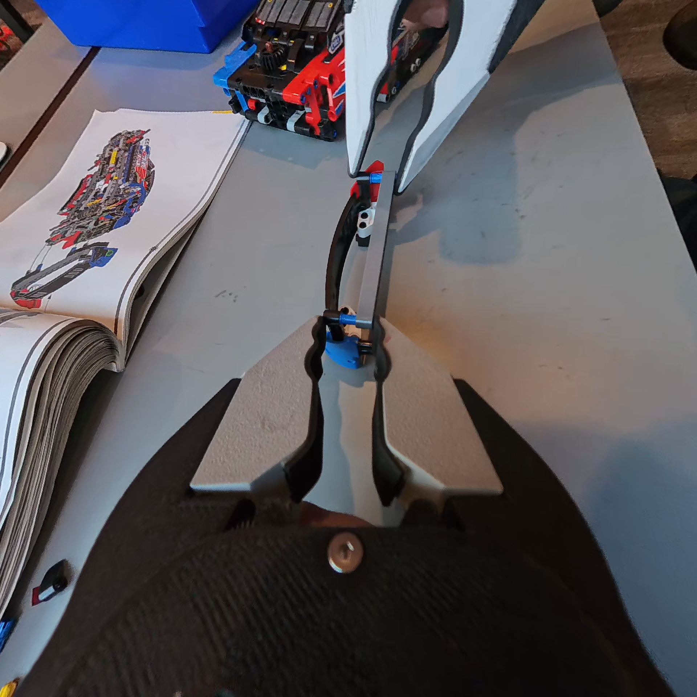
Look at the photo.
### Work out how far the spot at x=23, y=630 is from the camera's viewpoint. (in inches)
5.8in.

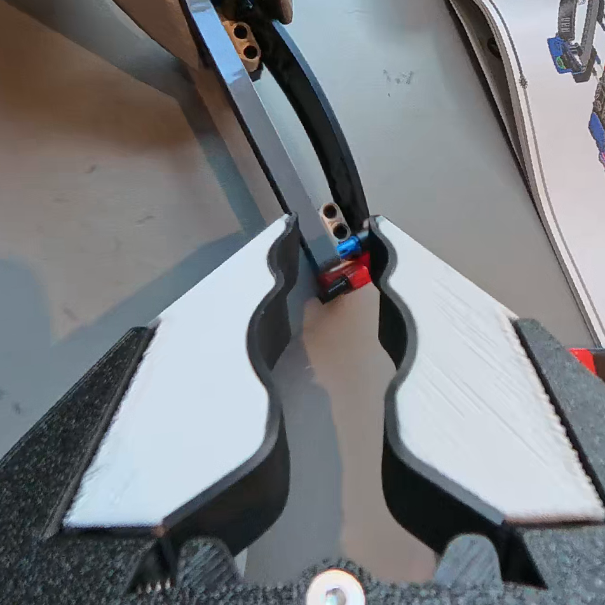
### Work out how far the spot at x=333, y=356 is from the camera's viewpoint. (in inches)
7.4in.

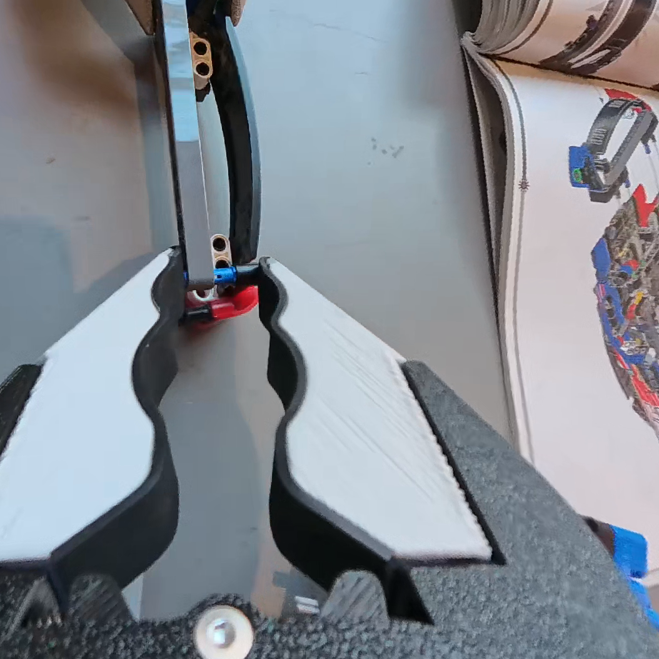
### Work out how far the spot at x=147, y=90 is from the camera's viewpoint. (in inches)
7.1in.

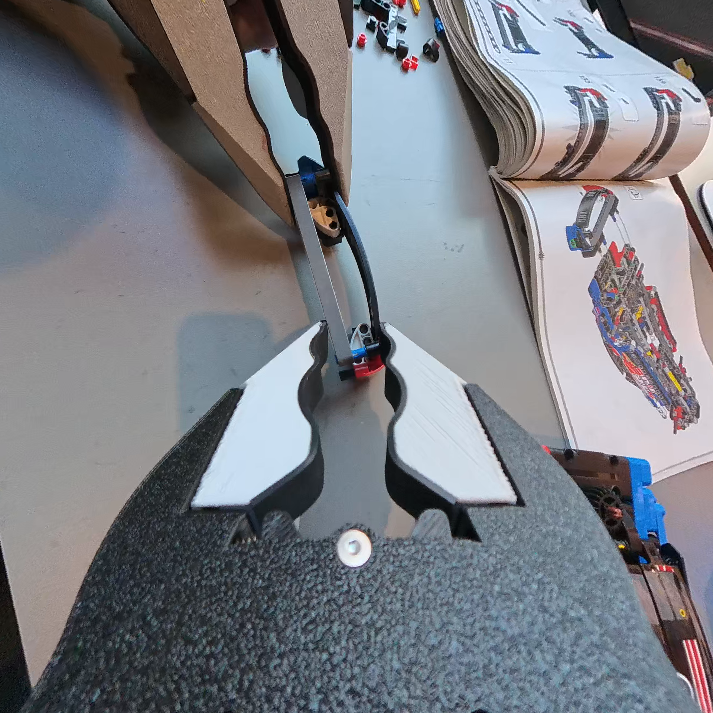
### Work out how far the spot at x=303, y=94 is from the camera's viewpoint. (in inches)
6.3in.

